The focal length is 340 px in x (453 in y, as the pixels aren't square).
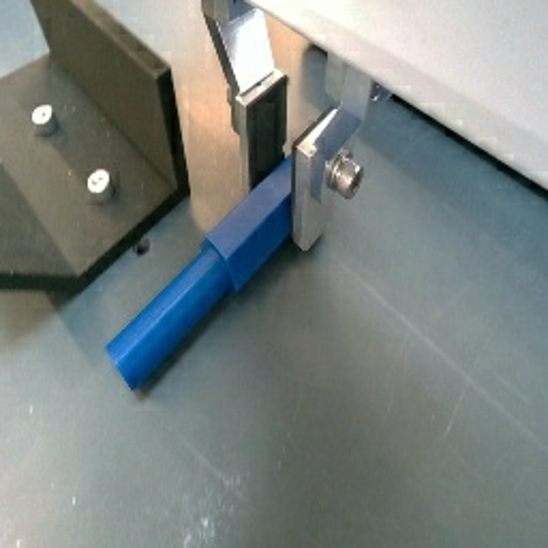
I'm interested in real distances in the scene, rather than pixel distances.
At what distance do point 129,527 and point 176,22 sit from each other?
22.7 centimetres

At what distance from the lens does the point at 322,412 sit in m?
0.12

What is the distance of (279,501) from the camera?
0.11 m

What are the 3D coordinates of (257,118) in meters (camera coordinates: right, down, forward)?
(-0.004, -0.046, 0.133)

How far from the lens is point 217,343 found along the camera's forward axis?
0.421ft

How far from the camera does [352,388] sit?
123 millimetres

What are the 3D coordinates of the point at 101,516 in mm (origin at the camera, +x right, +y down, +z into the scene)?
(-52, 57, 103)

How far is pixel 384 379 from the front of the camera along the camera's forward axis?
0.408 ft

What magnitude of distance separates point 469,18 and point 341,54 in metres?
0.03

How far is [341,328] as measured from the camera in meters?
0.13

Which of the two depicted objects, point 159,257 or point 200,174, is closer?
point 159,257

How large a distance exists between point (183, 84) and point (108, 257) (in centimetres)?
10.0

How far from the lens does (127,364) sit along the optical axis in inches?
4.60

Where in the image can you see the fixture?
(75,129)

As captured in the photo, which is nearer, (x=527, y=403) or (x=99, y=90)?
(x=527, y=403)

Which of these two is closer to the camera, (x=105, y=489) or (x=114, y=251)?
(x=105, y=489)

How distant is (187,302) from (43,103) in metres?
0.13

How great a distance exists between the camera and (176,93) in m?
0.19
